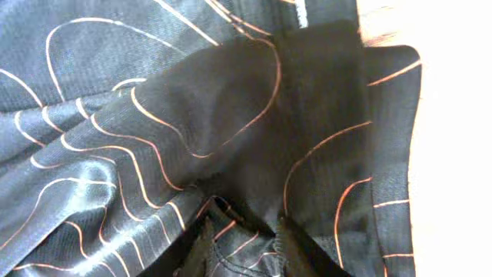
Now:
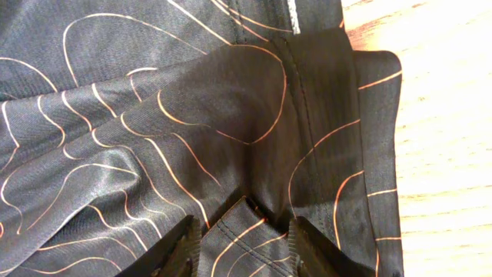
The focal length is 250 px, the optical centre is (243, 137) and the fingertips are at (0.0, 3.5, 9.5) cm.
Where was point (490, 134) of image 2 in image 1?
out of view
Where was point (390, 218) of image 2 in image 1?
[400, 232]
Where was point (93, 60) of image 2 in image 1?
[79, 69]
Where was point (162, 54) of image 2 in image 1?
[155, 64]
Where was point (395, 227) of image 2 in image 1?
[407, 242]
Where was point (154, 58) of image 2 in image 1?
[146, 69]
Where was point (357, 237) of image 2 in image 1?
[361, 252]
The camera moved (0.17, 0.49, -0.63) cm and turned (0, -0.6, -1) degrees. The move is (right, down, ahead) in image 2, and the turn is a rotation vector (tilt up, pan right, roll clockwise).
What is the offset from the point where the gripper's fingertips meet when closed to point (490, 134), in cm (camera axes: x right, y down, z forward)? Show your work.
Same point in image 1: out of view, so can't triangulate
Estimated depth ≈ 9.1 cm
Right of the camera = (x - centre x) · depth / focal length = (490 - 243) · 9.1 / 250 = 9.0 cm
Down from the camera = (y - centre y) · depth / focal length = (134 - 137) · 9.1 / 250 = -0.1 cm
From the fingertips = (right, down, depth) - fingertips = (9.0, -0.1, 9.1) - (0.0, 3.5, 9.5) = (9.0, -3.6, -0.4) cm
Between the fingers? no
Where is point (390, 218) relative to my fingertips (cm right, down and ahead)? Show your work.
Same point in image 1: (400, 232)
Lens distortion: small
Corrected for the turn = (400, 232) rotated by (0, 0.6, 1) degrees = (402, 235)
Parallax in y = 235 - 218 = 17 px
Pixels from centre = 235 - 137 = 98 px
Depth = (focal length · move down - pixels from centre · move ahead) / parallax = (250 · 0.49 - 98 · (-0.63)) / 17 = (122.5 - (-61.74)) / 17 = 184.24 / 17 = 10.8 cm
Right of the camera = (x - centre x) · depth / focal length = (390 - 243) · 10.8 / 250 = 6.4 cm
Down from the camera = (y - centre y) · depth / focal length = (218 - 137) · 10.8 / 250 = 3.5 cm
From the fingertips = (right, down, depth) - fingertips = (6.4, 3.5, 10.8) - (0.0, 3.5, 9.5) = (6.4, 0.0, 1.3) cm
Between the fingers? no
